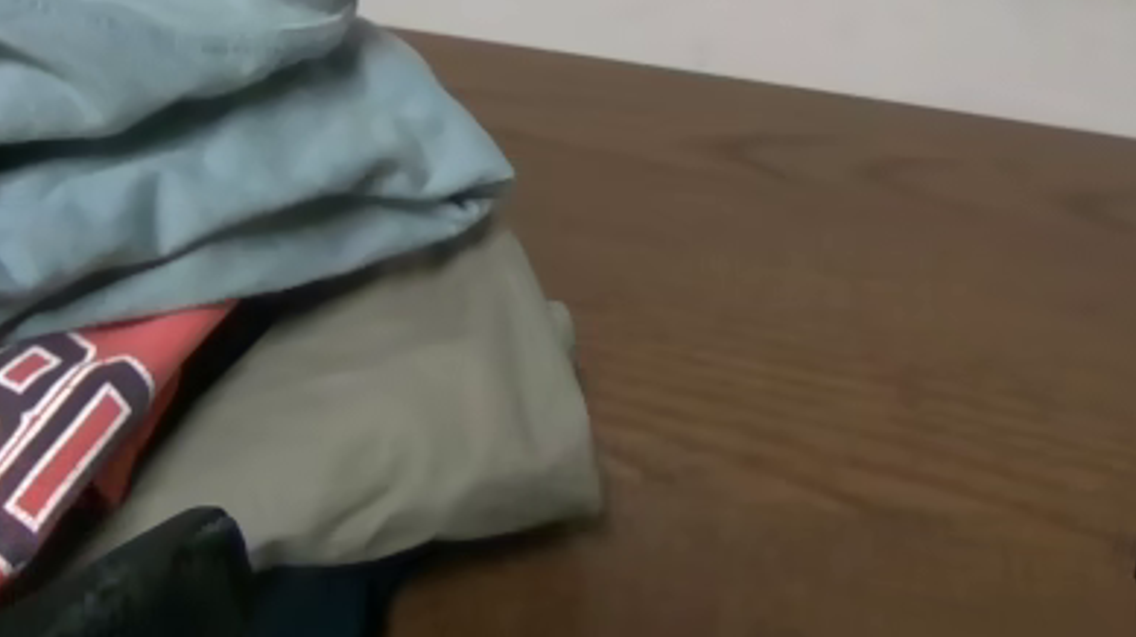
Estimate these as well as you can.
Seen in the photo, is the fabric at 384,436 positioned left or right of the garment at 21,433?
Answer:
Right
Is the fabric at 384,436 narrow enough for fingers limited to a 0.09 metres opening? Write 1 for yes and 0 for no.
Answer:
1
